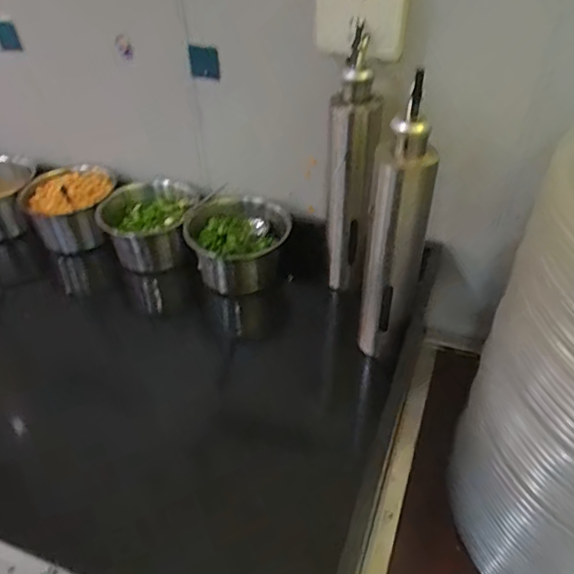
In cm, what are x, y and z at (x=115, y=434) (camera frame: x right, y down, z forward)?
(-35.8, 30.9, 111.5)

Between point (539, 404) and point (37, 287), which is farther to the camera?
point (37, 287)

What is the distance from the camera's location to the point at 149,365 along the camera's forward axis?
104.3 cm

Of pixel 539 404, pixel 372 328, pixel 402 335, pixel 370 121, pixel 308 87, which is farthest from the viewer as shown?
pixel 308 87

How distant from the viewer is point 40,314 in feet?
2.864

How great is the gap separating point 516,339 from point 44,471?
3.115ft

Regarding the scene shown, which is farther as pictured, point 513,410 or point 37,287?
point 37,287

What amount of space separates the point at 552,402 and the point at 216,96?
54.3 centimetres

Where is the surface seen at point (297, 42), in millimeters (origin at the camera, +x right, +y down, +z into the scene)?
(15, -357, 777)

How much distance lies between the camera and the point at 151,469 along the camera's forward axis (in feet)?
3.717

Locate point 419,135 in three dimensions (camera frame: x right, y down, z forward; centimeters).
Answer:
(11.1, -12.8, 44.7)

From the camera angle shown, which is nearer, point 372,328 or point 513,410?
point 513,410

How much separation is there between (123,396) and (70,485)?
21.0cm

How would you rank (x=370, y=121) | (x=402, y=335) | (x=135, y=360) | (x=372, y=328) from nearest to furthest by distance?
(x=370, y=121), (x=372, y=328), (x=402, y=335), (x=135, y=360)

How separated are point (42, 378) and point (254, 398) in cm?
41.4

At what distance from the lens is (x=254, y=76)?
31.31 inches

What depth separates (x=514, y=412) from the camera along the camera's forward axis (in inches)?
18.99

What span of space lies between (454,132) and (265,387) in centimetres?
68.3

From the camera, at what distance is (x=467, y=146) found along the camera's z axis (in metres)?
0.606

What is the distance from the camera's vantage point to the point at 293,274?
0.725 m

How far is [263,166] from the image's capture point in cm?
94.1

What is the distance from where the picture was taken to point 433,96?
56.9cm

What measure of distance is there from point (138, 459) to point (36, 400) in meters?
0.250
